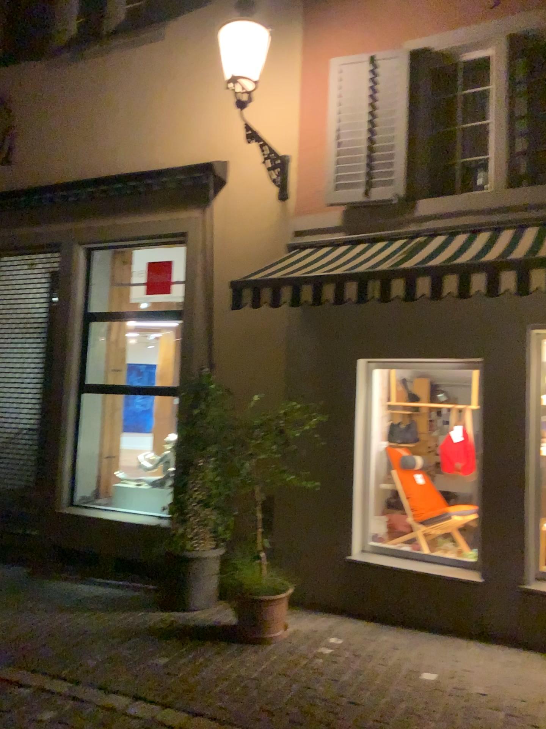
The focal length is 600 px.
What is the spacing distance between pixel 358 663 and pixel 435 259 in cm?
283

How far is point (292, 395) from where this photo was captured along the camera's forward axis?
15.4 ft

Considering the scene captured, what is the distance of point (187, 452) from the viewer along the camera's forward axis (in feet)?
15.7

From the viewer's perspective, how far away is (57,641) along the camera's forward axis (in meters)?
4.47

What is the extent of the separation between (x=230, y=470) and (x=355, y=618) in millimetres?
1697

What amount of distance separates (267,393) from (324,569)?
1555 mm

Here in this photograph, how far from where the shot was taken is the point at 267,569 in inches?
192

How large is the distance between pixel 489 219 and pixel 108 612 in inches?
175

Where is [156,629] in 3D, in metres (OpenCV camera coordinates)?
(-0.89, 2.09, 4.64)

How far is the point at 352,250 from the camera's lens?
185 inches

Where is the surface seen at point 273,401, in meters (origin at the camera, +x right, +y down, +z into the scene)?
(0.01, 0.35, 4.72)

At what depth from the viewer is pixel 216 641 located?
14.7 ft

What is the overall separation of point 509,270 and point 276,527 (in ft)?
8.89

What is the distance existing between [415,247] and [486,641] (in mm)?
3030

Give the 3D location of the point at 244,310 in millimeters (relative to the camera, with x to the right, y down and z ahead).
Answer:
(-212, -357, 4684)

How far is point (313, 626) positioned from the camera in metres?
4.78

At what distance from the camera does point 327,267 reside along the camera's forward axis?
4328 mm

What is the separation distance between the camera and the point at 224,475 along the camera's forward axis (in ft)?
14.8
